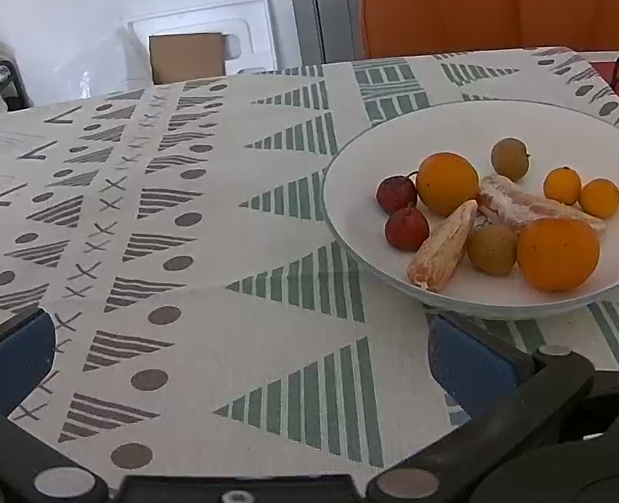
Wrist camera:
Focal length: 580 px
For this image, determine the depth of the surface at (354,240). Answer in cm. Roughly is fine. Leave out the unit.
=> 30
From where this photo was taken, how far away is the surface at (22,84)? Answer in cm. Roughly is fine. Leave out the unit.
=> 183
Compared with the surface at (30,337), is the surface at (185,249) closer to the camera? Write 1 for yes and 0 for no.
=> 0
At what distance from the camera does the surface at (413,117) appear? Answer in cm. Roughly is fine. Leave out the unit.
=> 39
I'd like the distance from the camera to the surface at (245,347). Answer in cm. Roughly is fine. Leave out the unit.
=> 29
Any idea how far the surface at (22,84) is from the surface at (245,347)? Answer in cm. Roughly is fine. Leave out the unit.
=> 192
